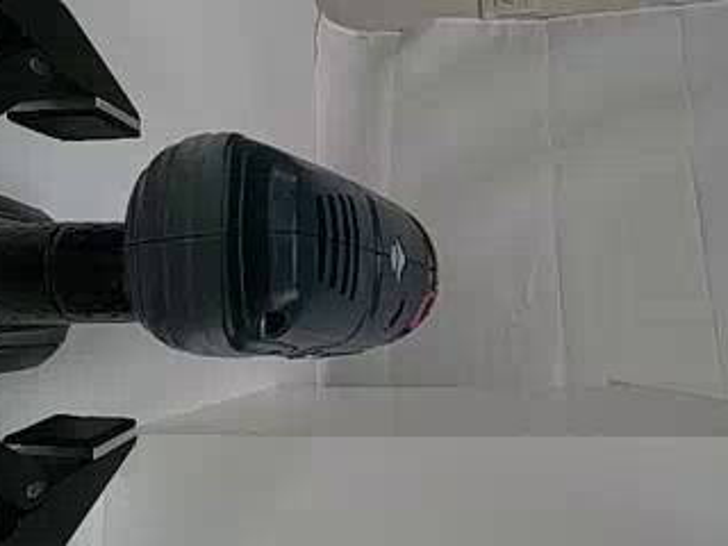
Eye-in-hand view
pixel <351, 513> to pixel <399, 69> dist (centimeters) ... 82.7
measured distance pixel <478, 51> to pixel <346, 80> (centimeters) ... 24.5
pixel <478, 51> z-depth (centimeters) ... 89.5
